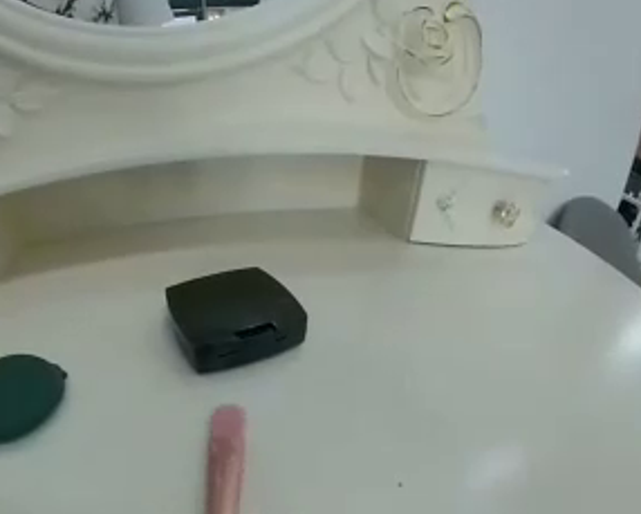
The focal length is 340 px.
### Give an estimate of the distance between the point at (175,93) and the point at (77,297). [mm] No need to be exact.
approx. 210 mm

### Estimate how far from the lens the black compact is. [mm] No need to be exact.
approx. 167 mm

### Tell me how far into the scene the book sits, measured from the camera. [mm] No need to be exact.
not in frame

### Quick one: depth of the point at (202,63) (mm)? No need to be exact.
approx. 292 mm

